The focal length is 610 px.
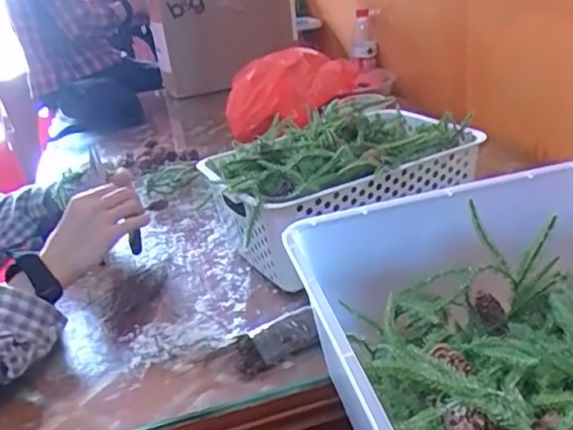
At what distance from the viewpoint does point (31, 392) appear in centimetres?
58.3

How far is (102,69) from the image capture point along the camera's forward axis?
7.166ft

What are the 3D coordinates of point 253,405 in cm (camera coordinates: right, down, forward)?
(-2.9, 16.8, 54.1)

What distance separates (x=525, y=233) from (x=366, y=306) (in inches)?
6.13

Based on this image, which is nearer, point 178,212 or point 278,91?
point 178,212

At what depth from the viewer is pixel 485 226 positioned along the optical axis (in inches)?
20.87

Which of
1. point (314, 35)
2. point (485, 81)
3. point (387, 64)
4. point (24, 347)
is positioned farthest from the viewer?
point (314, 35)

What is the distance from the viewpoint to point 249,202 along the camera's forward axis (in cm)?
67.8

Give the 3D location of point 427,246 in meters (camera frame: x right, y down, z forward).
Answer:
(0.121, 0.027, 0.525)

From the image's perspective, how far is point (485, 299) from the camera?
522 millimetres

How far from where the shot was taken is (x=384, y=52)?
1.70 m

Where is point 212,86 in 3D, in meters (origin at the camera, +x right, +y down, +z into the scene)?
(-0.247, -0.430, 2.051)

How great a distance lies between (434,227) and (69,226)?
41.8 centimetres

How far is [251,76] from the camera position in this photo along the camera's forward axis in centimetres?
129.6

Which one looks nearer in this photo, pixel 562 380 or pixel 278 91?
pixel 562 380

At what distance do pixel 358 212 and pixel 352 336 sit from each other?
100 millimetres

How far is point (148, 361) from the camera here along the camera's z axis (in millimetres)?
601

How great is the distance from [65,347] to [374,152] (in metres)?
0.39

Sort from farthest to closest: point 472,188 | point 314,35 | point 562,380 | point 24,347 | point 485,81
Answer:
point 314,35, point 485,81, point 24,347, point 472,188, point 562,380

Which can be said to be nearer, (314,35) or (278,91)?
(278,91)

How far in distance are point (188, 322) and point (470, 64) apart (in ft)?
2.63

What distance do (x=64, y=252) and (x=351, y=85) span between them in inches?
33.38

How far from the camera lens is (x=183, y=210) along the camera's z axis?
0.95 meters
